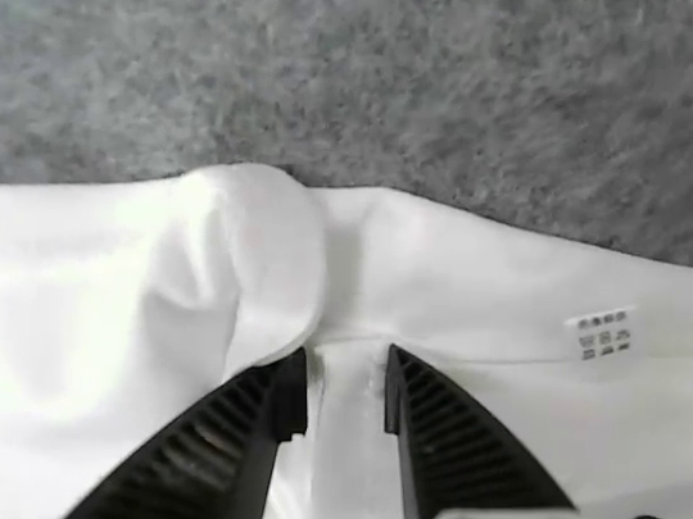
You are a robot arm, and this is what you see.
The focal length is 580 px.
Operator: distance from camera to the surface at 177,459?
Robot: The camera is 92 mm from the surface at 177,459.
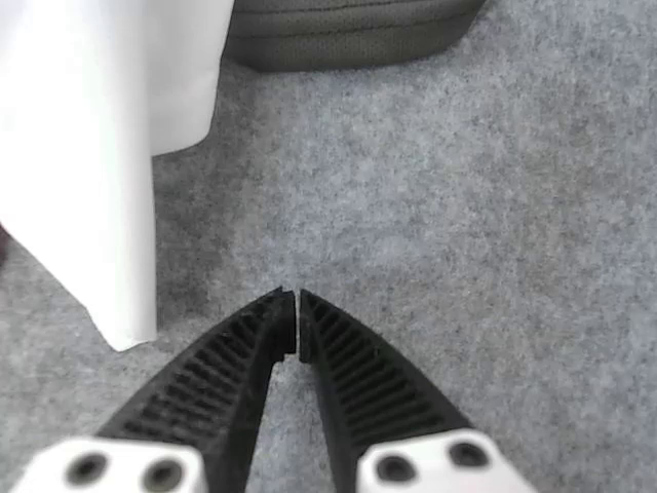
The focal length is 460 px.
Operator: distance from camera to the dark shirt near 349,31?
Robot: The camera is 135 mm from the dark shirt near 349,31.
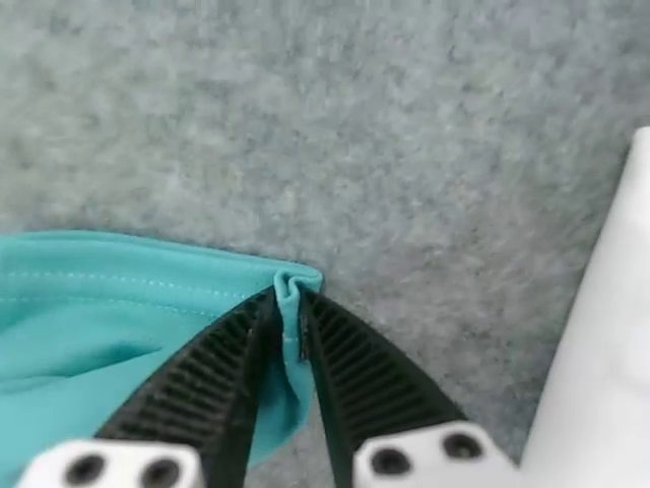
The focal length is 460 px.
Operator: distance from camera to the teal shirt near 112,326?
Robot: The camera is 119 mm from the teal shirt near 112,326.
